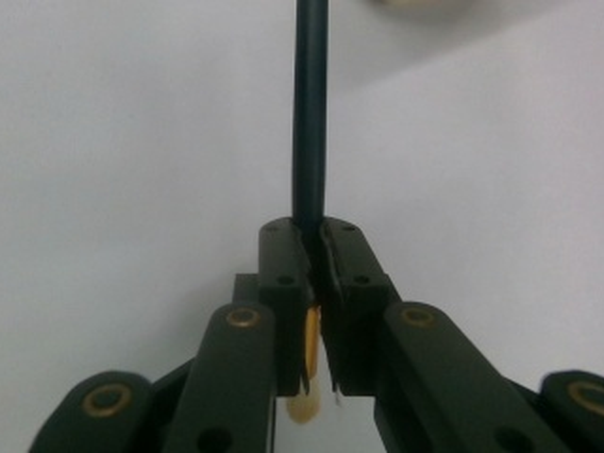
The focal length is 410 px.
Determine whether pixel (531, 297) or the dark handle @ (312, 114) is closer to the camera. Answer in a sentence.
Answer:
Between pixel (531, 297) and the dark handle @ (312, 114), the one closer to the camera is the dark handle @ (312, 114).
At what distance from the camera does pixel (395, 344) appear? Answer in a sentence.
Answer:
From the viewpoint of this photo, pixel (395, 344) is 6.7 centimeters away.
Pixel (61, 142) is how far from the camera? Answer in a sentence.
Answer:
In camera coordinates, pixel (61, 142) has a depth of 13.3 centimeters.
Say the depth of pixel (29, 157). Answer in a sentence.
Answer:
From the viewpoint of this photo, pixel (29, 157) is 13.0 centimeters away.
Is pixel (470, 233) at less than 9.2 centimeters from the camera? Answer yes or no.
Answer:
No.
